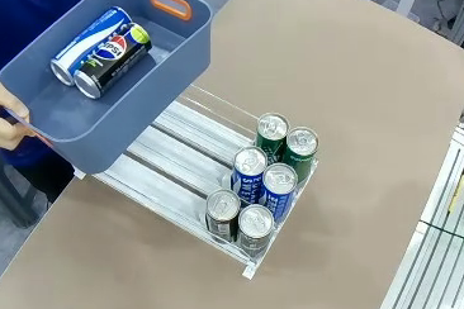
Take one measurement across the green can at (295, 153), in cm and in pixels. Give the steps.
True span ≈ 4.7 cm
Edge pixels: (284, 150), (314, 158)
Span in the image = √((314 - 284)² + (158 - 150)²) = 31 px
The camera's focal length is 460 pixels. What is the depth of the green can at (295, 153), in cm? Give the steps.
Distance = focal length × true span / span in the image = 460 × 4.7 / 31 = 69.7 cm
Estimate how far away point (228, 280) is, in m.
0.75
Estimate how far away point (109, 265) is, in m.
0.75
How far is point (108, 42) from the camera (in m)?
0.59
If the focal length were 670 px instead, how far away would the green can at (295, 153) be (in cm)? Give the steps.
Distance = focal length × true span / span in the image = 670 × 4.7 / 31 = 101.6 cm
